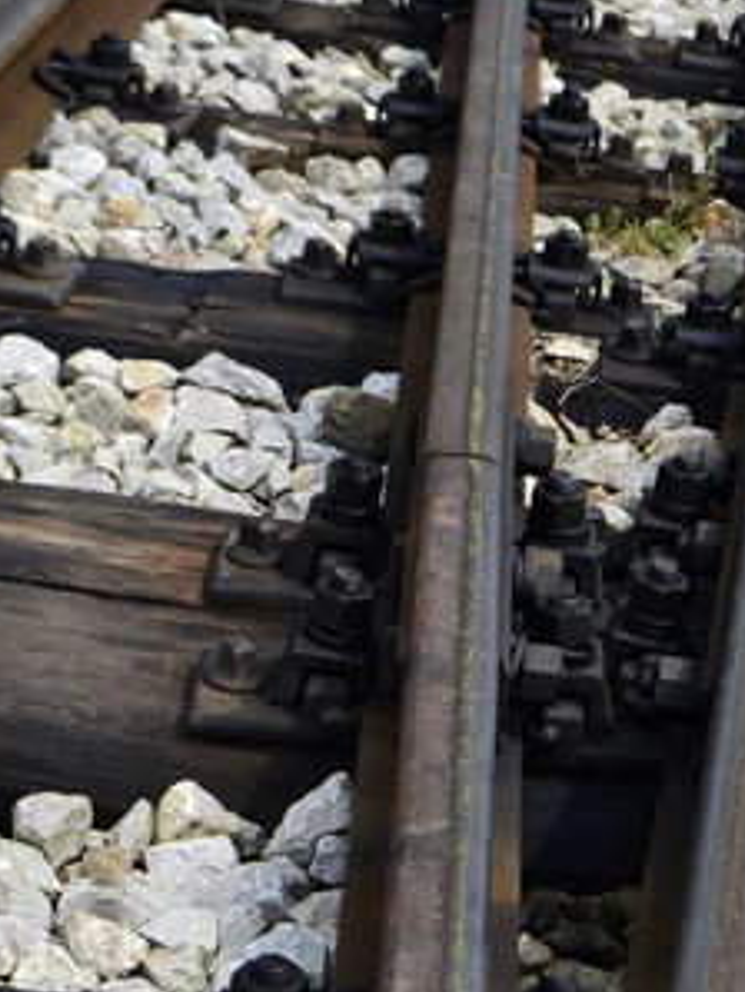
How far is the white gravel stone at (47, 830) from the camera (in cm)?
259.6
